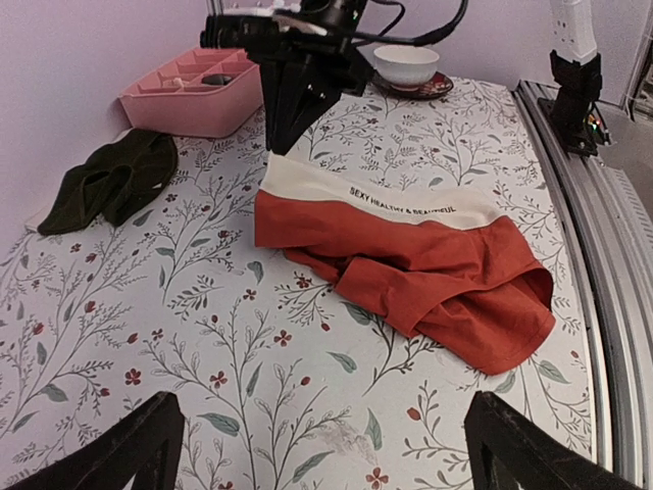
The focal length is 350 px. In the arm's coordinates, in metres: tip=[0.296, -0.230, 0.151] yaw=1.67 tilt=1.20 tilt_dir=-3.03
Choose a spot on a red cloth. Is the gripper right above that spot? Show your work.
Red cloth: pixel (472, 290)
Spot straight below the gripper: (337, 466)
Offset right in the picture ≈ 0.114 m
Offset up in the picture ≈ 0.124 m
Picture right, in the arm's axes = (cos(yaw), sin(yaw)) = (cos(1.67), sin(1.67)) = (-0.099, 0.995)
Picture up, in the arm's axes = (-sin(yaw), cos(yaw)) = (-0.995, -0.099)
Move = offset right · picture right + offset up · picture up = 0.114 · (-0.099, 0.995) + 0.124 · (-0.995, -0.099) = (-0.135, 0.101) m
Target = tip + move = (0.296, -0.230) + (-0.135, 0.101) = (0.161, -0.129) m
Distance to move = √((-0.135)² + 0.101²) = 0.169 m
Lined up (within 0.02 m)? 0.169 ≥ 0.02, so no
